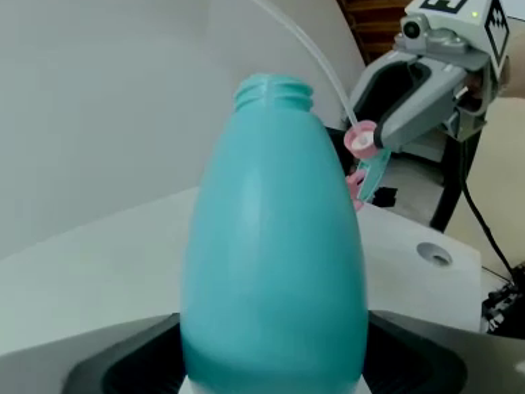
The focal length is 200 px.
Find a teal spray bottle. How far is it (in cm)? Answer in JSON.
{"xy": [272, 282], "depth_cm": 5.3}
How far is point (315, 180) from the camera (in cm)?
5.7
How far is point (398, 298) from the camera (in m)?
0.227
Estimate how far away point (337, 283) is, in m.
0.055
